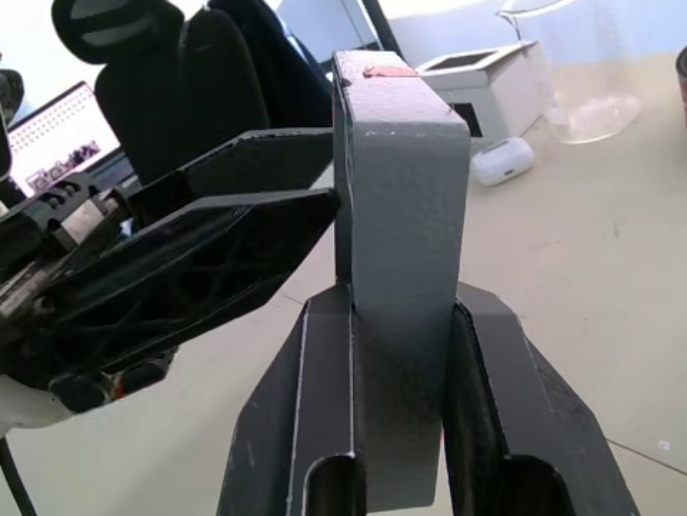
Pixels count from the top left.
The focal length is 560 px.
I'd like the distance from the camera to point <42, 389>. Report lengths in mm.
142 mm

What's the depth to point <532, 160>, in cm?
54.2 cm

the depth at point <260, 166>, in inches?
6.8 in

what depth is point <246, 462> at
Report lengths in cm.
6.1 cm

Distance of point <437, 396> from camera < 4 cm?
nope

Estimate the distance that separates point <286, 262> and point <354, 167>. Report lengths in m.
0.044 m

